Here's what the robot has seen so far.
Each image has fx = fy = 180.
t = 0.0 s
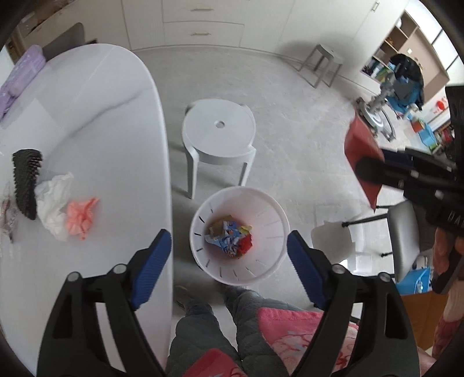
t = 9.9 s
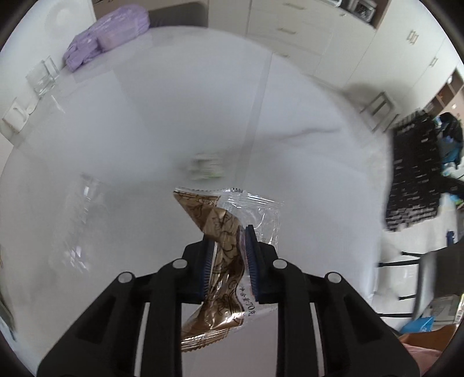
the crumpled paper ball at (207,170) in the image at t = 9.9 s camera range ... 22.0 centimeters.
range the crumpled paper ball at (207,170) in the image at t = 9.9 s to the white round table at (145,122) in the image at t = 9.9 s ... 13.3 centimeters.
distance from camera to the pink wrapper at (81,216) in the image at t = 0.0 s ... 16.3 centimeters.
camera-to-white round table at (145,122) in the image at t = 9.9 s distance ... 24.2 centimeters.
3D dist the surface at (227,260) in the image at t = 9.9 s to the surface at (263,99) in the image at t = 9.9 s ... 27.0 centimeters.
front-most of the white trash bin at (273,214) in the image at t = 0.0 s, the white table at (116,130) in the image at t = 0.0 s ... The white table.
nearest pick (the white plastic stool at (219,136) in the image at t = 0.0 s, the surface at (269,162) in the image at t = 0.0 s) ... The white plastic stool at (219,136) in the image at t = 0.0 s.
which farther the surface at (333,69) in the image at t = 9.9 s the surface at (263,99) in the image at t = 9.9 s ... The surface at (333,69) in the image at t = 9.9 s.
